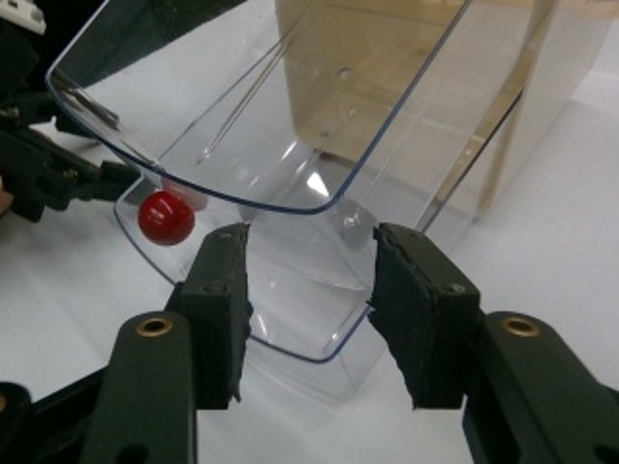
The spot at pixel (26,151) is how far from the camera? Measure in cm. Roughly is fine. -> about 20 cm
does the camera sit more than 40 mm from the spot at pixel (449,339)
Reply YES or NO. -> YES
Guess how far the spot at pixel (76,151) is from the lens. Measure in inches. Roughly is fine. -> about 12 in
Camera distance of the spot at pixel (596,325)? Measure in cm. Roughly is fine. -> about 19 cm
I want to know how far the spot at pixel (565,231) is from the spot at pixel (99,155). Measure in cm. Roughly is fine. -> about 31 cm
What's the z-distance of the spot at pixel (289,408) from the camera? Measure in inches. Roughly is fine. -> about 7 in
